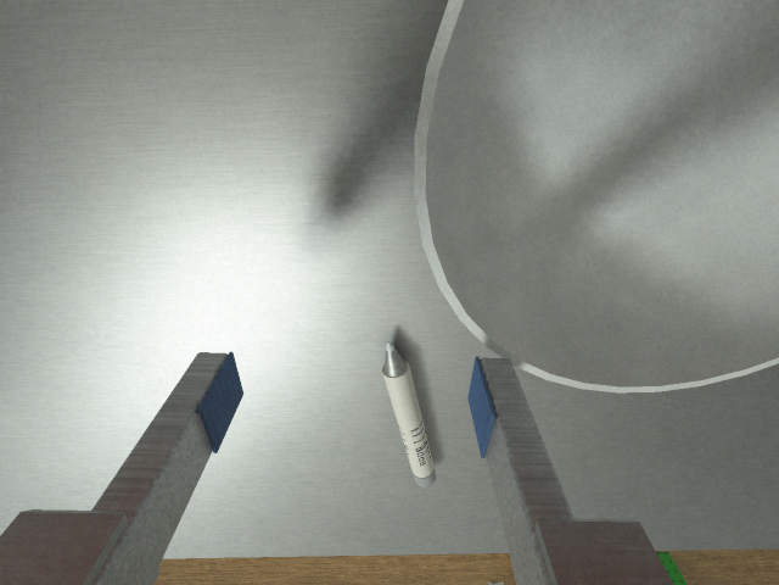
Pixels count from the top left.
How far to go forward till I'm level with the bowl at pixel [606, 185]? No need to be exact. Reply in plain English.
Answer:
Around 53 millimetres forward.
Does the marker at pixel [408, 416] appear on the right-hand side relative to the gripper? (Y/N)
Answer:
Y
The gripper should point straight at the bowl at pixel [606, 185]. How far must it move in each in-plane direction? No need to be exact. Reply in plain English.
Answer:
94 millimetres right and 48 millimetres up, roughly.
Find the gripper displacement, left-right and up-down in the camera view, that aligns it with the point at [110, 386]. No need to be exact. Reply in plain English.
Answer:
142 millimetres left and 63 millimetres down, roughly.
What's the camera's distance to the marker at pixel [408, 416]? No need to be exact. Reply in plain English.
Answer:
The camera is 196 millimetres from the marker at pixel [408, 416].
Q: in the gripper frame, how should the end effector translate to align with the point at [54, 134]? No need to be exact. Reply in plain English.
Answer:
Needs 112 millimetres left and 66 millimetres up to point at the point at [54, 134].
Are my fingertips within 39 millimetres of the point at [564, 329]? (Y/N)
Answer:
N
